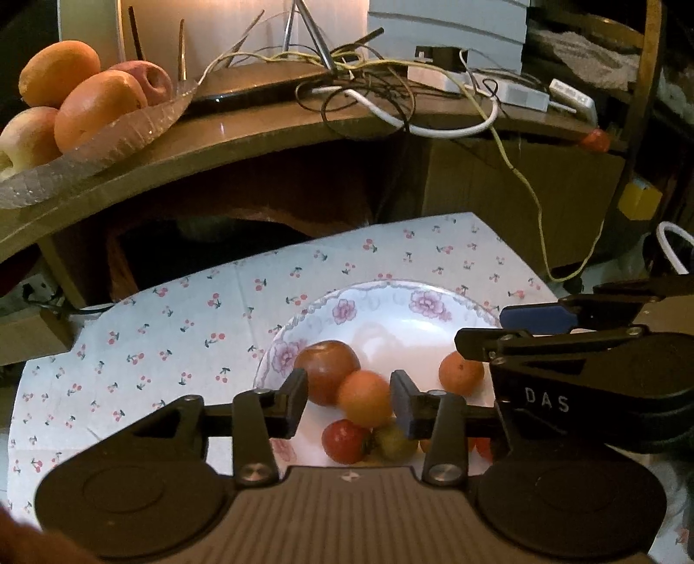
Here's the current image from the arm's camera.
Q: How far is the surface at (253, 266) from where the picture was taken?
A: 30 centimeters
Q: How far is the surface at (557, 443) from where the picture was taken?
A: 6 centimeters
Q: How far is the surface at (443, 352) from where the picture was taken?
A: 23 centimeters
